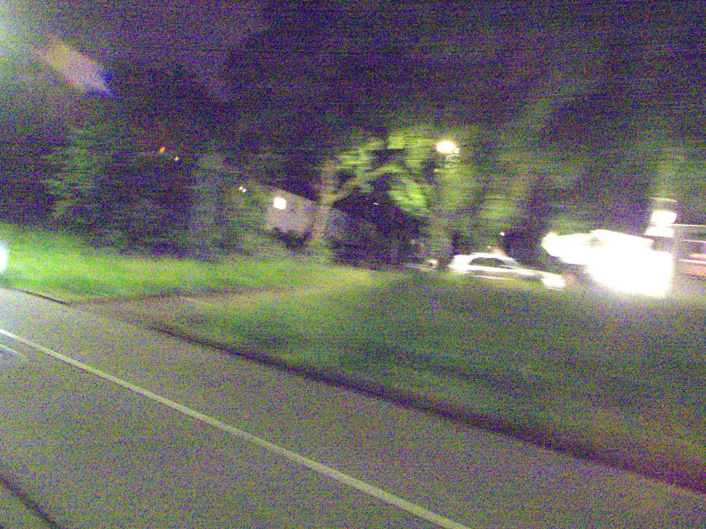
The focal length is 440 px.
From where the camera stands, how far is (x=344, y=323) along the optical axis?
7.12 metres

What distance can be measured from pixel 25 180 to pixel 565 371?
1263 inches

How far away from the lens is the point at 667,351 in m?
5.59

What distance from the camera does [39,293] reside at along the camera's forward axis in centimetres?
951

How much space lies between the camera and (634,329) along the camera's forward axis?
6.27 metres

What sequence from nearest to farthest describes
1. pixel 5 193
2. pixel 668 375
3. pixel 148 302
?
pixel 668 375
pixel 148 302
pixel 5 193

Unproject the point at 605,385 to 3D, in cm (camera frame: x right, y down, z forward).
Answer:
(289, 133, 492)

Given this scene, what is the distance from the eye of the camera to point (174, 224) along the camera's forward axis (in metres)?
16.0

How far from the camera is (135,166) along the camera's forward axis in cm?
1533

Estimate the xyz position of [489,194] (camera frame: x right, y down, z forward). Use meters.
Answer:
(4.25, -2.08, 13.58)

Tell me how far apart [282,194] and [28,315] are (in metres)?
35.7

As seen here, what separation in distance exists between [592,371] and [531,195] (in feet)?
28.2

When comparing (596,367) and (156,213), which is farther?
(156,213)

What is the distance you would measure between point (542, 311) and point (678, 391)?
8.91 feet

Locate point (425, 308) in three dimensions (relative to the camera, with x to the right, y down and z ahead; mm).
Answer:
(1369, 808, 8224)

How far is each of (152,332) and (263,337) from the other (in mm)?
2021

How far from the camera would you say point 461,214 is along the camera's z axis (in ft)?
45.5

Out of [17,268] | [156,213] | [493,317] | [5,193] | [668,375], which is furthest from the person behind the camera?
[5,193]

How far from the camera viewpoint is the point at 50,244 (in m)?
15.9

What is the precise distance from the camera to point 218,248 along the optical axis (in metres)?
16.4

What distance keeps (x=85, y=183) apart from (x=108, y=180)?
0.91 m

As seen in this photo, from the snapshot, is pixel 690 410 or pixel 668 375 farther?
pixel 668 375
